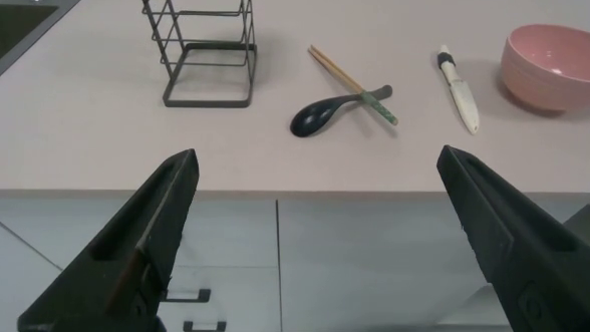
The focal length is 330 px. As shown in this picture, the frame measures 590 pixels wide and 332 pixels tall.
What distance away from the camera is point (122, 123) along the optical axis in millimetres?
416

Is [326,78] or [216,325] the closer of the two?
[326,78]

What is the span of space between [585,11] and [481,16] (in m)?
0.276

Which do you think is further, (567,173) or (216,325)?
(216,325)

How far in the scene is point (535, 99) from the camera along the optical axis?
438mm

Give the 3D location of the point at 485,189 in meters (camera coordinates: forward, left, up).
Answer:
(0.103, -0.060, -0.007)

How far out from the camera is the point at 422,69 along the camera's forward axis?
0.528 metres

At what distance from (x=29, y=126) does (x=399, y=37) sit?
58.4 cm

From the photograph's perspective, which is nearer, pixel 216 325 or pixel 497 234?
pixel 497 234

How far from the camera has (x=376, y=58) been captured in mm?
545

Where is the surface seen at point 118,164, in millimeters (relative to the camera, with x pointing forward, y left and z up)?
(372, 200, 1)

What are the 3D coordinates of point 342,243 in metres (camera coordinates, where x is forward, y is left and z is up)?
(0.483, -0.070, -0.114)

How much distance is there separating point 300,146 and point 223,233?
0.162 m

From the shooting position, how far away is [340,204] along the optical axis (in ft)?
1.286

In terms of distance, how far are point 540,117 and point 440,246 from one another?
23.2cm

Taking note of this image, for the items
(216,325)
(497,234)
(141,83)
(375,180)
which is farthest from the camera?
(216,325)

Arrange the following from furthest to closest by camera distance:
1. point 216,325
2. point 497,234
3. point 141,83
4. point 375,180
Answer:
point 216,325
point 141,83
point 375,180
point 497,234

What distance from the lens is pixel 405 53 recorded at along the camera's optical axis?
1.838 feet

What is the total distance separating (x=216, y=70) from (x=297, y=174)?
0.749ft

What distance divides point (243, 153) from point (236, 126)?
48mm

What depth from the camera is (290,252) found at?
0.503 metres

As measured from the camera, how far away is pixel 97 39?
553mm

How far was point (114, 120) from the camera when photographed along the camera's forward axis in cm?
42.0
